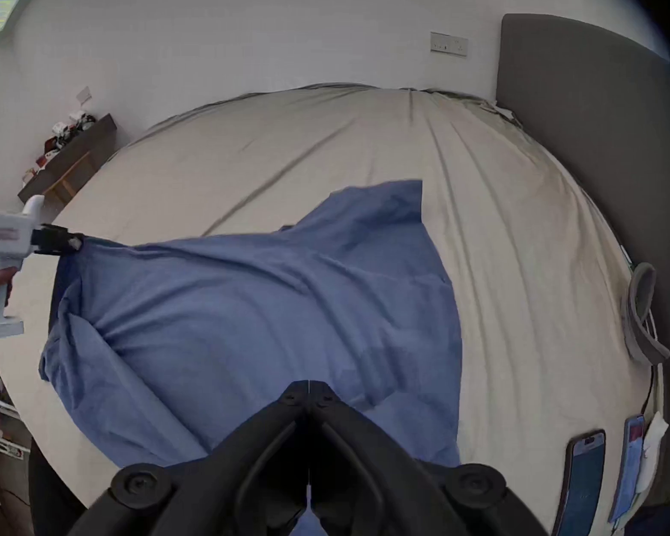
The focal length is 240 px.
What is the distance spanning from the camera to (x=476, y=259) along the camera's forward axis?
299 mm

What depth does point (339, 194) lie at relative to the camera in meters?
0.366

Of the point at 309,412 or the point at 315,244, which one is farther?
the point at 315,244

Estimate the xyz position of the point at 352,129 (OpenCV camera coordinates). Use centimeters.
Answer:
(5.2, -36.0, 57.0)

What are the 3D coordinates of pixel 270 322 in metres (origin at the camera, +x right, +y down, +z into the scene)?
(-0.071, 0.060, 0.258)

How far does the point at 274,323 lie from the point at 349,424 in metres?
0.201

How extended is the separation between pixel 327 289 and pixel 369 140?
0.418m

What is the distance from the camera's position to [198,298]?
274 mm

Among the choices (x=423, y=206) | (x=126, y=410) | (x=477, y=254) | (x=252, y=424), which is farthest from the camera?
(x=423, y=206)

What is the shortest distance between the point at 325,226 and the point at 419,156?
0.299m

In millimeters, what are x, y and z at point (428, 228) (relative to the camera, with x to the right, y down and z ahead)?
(135, -58, 336)

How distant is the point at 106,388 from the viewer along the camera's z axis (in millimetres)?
194

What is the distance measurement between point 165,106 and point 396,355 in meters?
1.667

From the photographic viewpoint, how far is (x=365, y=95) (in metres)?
0.820

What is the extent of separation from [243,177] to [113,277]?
1.039 ft

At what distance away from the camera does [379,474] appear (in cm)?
4.8

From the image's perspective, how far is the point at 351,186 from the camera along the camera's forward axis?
40.4 centimetres

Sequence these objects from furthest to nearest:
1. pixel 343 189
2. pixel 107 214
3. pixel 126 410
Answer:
1. pixel 107 214
2. pixel 343 189
3. pixel 126 410

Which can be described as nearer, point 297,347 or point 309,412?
point 309,412

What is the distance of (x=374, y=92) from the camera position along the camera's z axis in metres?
0.853

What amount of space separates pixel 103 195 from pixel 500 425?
1.108 metres

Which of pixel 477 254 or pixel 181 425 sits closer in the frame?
pixel 181 425

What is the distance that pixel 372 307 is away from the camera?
0.258 meters
